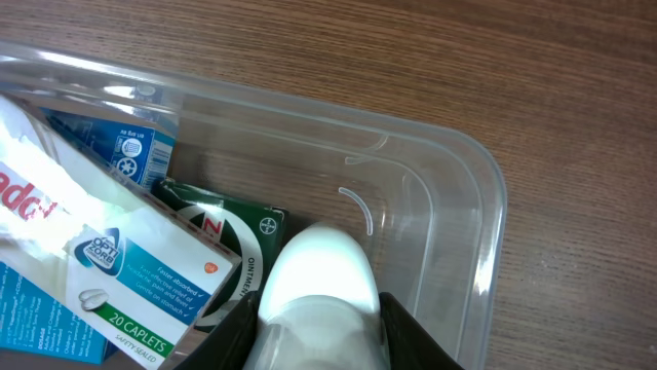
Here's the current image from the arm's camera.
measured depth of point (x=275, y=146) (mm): 190
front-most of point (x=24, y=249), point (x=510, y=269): point (x=24, y=249)
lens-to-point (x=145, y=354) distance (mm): 125
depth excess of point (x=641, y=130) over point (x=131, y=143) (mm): 38
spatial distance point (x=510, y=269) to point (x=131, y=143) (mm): 211
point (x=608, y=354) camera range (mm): 186
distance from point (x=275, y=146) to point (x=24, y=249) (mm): 117
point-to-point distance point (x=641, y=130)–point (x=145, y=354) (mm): 282
